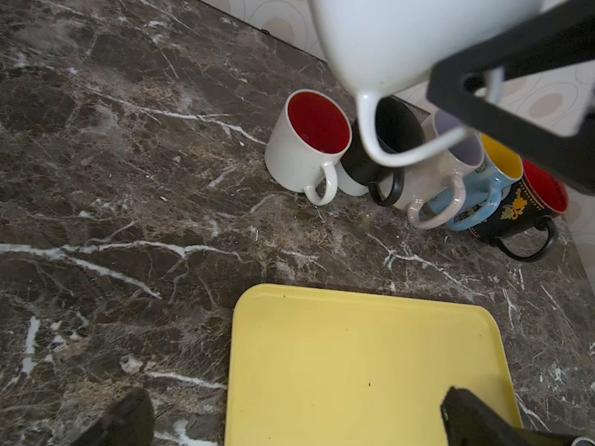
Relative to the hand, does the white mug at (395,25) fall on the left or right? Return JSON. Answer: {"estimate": "right"}
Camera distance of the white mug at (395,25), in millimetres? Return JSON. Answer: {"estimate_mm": 123}
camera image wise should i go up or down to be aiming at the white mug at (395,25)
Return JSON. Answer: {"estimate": "up"}
